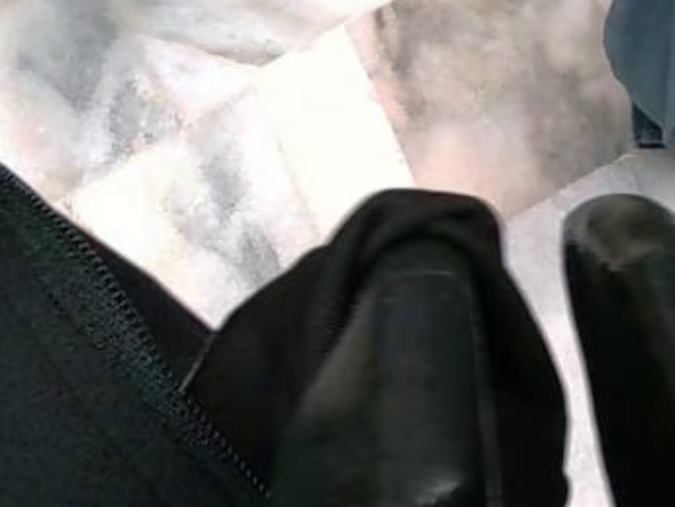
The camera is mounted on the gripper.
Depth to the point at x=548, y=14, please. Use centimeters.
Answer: 85.5 centimetres
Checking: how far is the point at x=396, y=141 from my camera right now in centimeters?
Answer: 82.5 centimetres
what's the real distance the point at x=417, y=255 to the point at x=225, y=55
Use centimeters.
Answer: 84.1 centimetres
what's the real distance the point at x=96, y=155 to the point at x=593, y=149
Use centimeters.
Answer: 52.3 centimetres
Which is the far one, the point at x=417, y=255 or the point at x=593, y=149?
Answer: The point at x=593, y=149
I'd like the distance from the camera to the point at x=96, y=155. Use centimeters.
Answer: 87.1 centimetres
